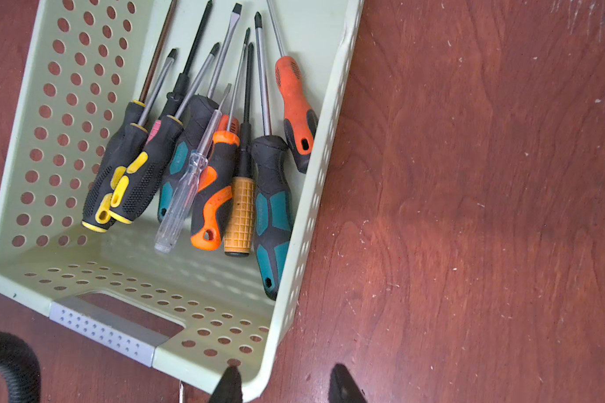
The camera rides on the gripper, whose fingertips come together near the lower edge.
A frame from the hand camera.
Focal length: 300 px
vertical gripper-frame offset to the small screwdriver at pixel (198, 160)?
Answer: Up: 2.3 cm.
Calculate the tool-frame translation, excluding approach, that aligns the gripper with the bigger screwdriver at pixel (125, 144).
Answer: Left: 13.5 cm / up: 3.1 cm.
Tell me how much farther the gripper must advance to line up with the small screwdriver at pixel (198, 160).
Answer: ~15.5 cm.
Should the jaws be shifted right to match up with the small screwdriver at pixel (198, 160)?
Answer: No.
